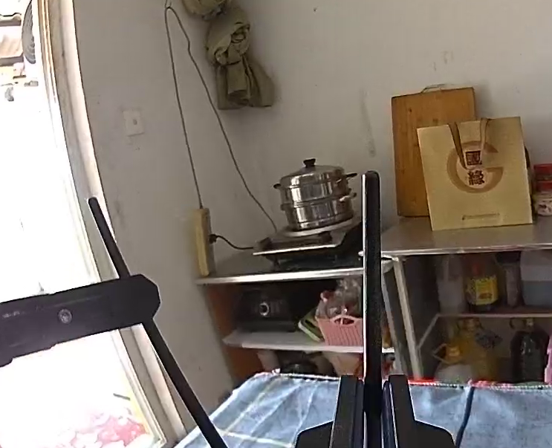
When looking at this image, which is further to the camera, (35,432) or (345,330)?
(35,432)

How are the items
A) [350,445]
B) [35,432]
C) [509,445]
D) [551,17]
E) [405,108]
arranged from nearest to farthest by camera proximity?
[350,445] → [509,445] → [551,17] → [405,108] → [35,432]

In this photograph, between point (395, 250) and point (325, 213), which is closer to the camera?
point (395, 250)

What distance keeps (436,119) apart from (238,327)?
1035mm

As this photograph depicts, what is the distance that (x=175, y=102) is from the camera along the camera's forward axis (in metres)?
1.59

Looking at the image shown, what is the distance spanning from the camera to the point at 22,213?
2744 mm

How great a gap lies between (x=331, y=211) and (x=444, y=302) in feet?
1.65

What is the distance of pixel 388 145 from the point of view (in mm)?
1621

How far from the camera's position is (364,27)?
156.7 cm

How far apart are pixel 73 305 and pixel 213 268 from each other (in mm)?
1502

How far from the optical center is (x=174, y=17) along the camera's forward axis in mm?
1592

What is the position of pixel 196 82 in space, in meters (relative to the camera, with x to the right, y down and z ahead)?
(-0.317, -0.540, 1.679)

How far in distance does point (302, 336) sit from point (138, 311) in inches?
55.32

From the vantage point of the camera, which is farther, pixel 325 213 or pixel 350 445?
pixel 325 213

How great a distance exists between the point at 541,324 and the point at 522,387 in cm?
106.1

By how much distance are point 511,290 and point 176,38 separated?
1.50 meters

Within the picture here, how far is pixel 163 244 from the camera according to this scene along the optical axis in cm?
152.1

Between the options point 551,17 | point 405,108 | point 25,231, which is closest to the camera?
point 551,17

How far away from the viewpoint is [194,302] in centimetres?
159.4

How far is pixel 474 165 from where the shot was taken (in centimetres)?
121.4

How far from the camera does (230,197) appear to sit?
1771 mm

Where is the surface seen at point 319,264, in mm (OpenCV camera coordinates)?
(128, 121, 1354)

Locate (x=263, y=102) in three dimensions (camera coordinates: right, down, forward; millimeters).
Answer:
(-63, -491, 1823)
